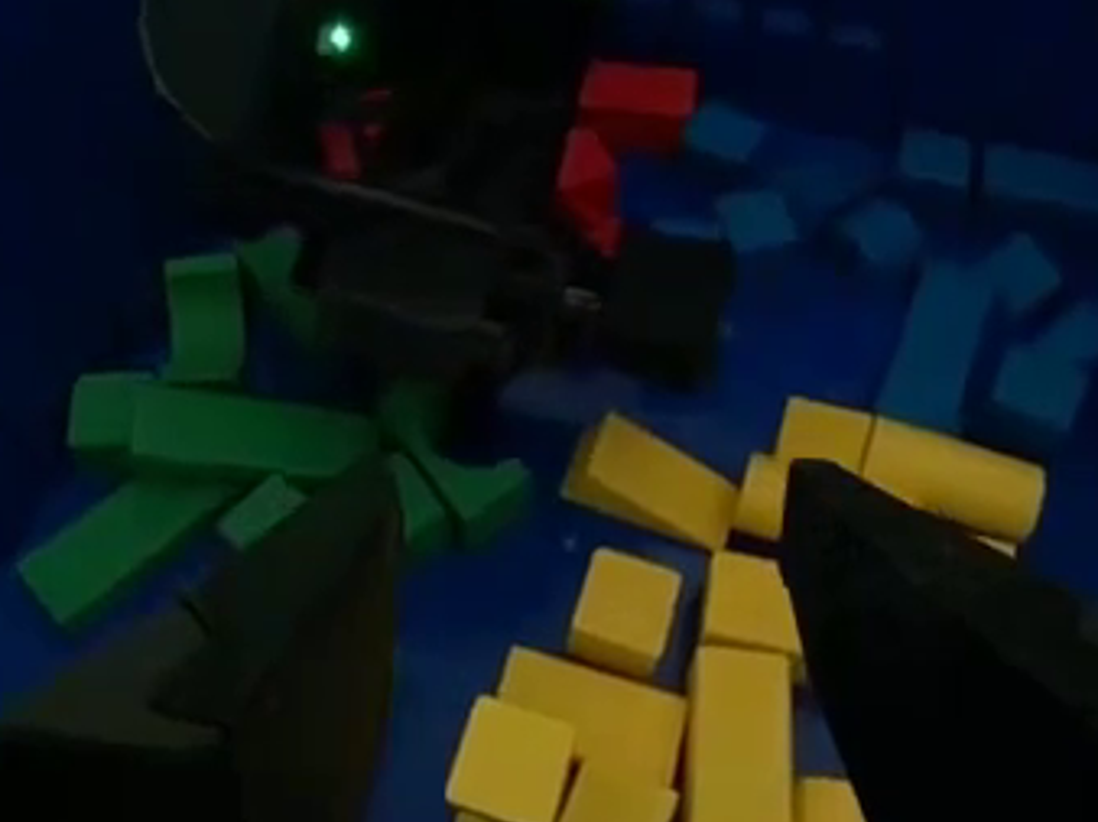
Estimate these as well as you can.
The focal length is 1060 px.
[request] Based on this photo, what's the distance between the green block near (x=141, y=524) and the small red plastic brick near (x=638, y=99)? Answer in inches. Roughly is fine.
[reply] Somewhere around 11 inches.
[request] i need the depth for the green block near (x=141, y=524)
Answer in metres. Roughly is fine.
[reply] 0.38 metres or so.
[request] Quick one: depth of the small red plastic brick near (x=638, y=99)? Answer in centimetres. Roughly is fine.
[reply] I'd estimate 47 centimetres.
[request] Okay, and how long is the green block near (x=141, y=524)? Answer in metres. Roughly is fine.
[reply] Around 0.07 metres long.
